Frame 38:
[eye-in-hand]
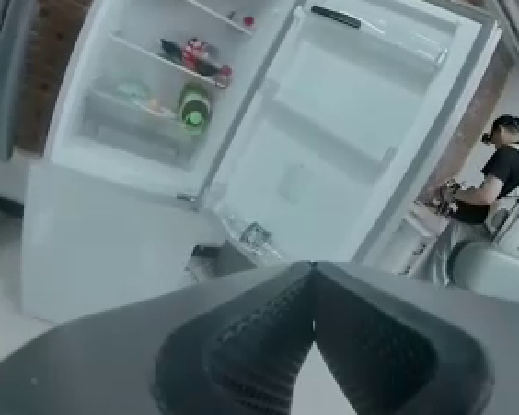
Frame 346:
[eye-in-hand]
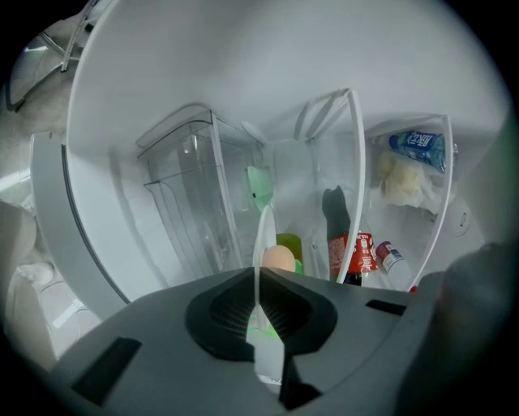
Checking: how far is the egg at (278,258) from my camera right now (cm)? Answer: 13.4 centimeters
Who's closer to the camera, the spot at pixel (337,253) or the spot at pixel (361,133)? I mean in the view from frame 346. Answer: the spot at pixel (361,133)
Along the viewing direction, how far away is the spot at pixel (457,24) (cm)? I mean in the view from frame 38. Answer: 39.0 centimeters
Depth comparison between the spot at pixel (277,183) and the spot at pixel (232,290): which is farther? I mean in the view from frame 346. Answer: the spot at pixel (277,183)
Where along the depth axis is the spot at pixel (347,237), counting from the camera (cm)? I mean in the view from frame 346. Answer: 21.3 centimeters
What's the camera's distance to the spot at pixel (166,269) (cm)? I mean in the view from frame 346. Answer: 19.2 centimeters
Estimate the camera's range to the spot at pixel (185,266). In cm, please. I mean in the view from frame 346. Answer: 22.2 centimeters
